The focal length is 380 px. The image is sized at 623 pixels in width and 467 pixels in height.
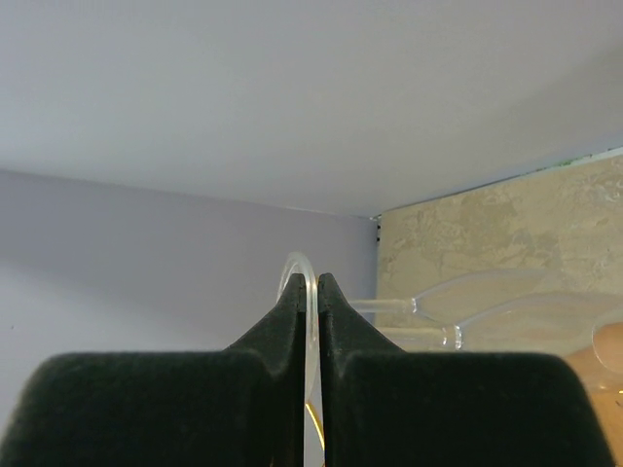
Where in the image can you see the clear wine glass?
[292, 259]

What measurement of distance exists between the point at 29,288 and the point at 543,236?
0.858 m

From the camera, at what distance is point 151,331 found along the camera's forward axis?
30.04 inches

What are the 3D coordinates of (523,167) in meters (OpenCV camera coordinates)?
(0.270, -0.093, 0.499)

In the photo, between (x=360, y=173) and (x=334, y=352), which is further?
(x=360, y=173)

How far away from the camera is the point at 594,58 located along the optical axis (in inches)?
10.85

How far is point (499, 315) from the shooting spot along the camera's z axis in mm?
494

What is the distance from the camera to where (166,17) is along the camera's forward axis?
26.4 centimetres

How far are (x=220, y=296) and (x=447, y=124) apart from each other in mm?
588

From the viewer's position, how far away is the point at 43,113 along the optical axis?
0.441 meters

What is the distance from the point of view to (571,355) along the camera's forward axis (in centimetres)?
38.8

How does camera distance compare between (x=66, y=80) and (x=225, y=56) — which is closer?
(x=225, y=56)

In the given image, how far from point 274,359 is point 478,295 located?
1.754ft

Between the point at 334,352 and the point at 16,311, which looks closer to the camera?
the point at 334,352

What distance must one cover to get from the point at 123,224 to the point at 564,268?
754 millimetres

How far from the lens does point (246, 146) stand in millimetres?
507

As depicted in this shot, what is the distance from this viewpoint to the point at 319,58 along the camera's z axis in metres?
0.301

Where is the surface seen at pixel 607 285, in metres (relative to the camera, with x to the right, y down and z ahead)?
(0.298, 0.048, 0.388)
